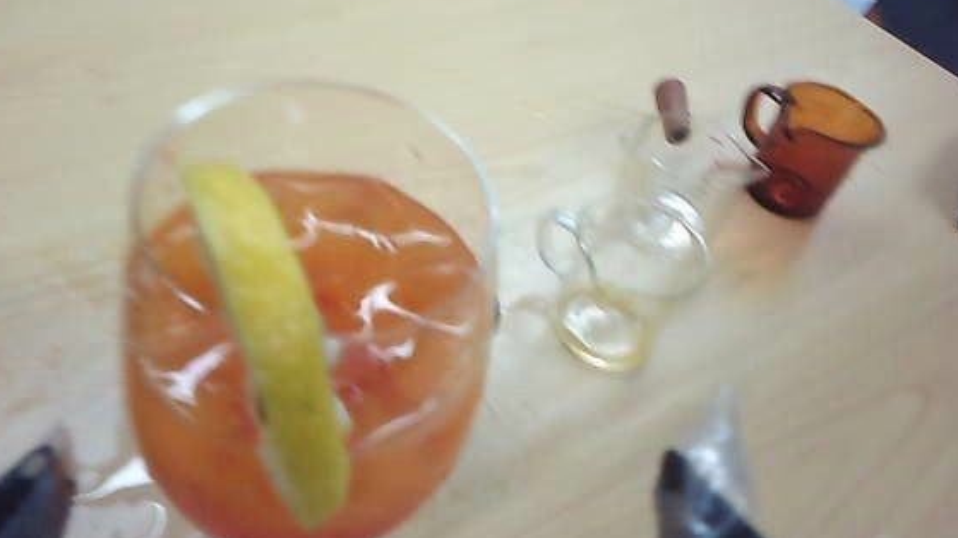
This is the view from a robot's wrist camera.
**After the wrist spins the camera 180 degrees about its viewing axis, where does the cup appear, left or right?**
Left.

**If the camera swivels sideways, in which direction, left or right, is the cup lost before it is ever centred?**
Left.

